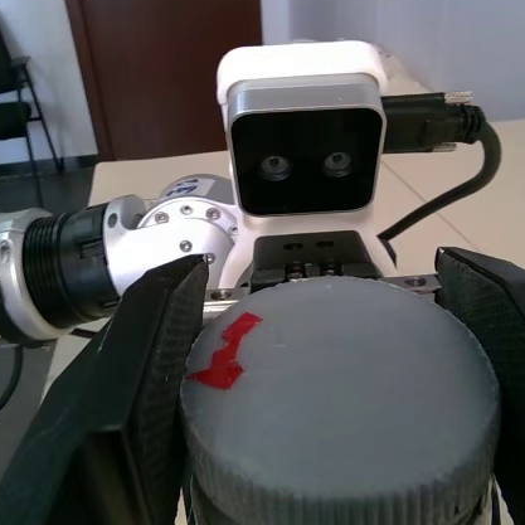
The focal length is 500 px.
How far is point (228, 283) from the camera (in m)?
0.166
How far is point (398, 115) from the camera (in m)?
0.152
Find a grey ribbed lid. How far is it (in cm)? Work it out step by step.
Location: (356, 414)
Endpoints: (181, 400), (497, 400)
Apparent span = 497 - 181 = 316 px
Actual span ≈ 4.5 cm
Distance = focal length · actual span / apparent span = 500 · 4.5 / 316 = 7.1 cm
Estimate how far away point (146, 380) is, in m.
0.061
